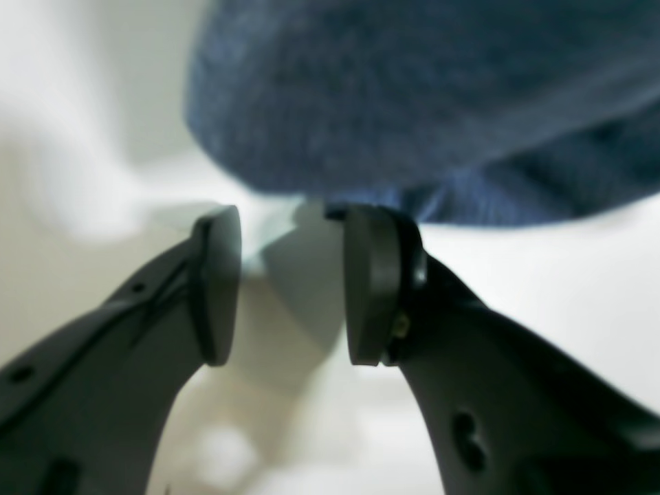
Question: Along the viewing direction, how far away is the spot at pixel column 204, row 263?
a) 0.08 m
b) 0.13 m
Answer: a) 0.08 m

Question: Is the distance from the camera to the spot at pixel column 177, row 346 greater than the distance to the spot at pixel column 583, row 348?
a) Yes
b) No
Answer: b) No

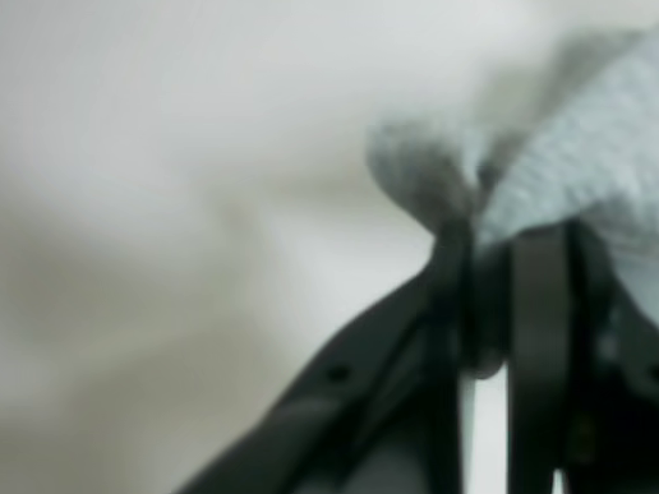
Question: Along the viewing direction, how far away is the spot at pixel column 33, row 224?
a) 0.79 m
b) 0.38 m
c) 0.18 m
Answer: b) 0.38 m

